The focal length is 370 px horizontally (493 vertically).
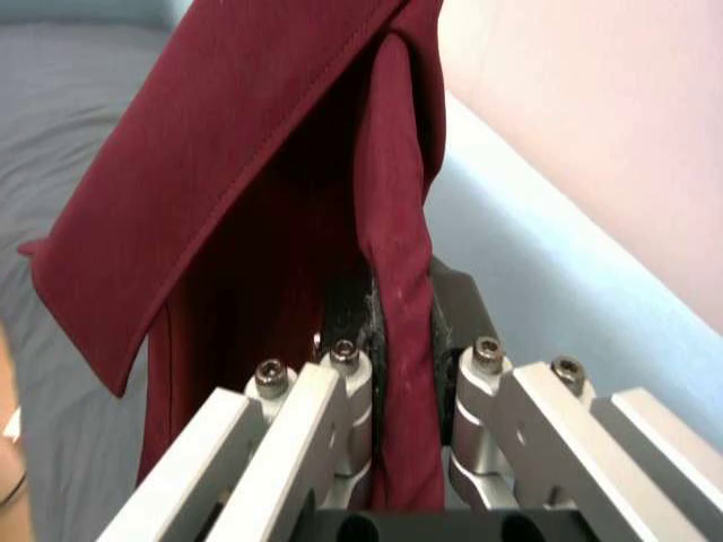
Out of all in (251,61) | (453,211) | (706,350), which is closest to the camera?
(251,61)

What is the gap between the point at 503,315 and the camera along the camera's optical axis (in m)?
0.573

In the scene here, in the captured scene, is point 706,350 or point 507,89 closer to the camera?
point 706,350

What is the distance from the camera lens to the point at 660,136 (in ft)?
1.559

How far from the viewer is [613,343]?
18.33 inches

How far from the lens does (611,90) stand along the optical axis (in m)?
0.501

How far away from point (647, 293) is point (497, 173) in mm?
226

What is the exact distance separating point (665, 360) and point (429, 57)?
48.8 centimetres

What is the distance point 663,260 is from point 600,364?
0.155 m

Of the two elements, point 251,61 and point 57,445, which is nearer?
point 251,61

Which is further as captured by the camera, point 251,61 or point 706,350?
point 706,350

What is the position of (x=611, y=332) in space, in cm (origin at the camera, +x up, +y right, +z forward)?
(-5.7, 32.5, 46.8)

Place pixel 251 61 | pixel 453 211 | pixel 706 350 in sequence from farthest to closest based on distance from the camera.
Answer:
pixel 453 211
pixel 706 350
pixel 251 61

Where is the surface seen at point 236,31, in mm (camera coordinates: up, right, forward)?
(55, -36, 111)

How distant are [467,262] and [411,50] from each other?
518mm

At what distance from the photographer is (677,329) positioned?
445 mm

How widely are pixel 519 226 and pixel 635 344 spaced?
18.1cm

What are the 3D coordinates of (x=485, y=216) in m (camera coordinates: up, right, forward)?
(0.065, 0.196, 0.565)

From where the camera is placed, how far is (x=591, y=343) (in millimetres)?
483

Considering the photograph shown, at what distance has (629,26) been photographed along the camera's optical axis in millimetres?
467

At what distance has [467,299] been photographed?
108 millimetres

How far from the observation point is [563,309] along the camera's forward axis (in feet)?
1.651

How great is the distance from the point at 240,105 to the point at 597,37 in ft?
1.845
